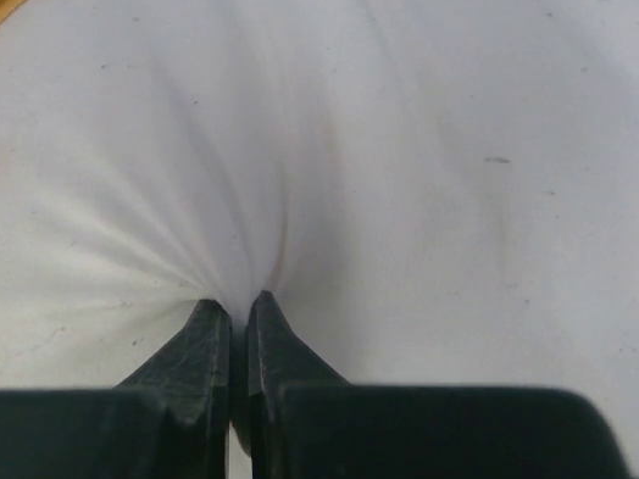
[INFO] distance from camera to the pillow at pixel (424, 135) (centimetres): 18.6
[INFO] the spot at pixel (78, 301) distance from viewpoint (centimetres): 15.6
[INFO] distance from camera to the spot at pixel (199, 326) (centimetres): 10.9
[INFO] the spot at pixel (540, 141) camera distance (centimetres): 19.3
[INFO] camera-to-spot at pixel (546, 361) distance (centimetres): 18.5
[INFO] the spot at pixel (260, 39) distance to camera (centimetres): 18.3
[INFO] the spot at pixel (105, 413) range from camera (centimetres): 3.3
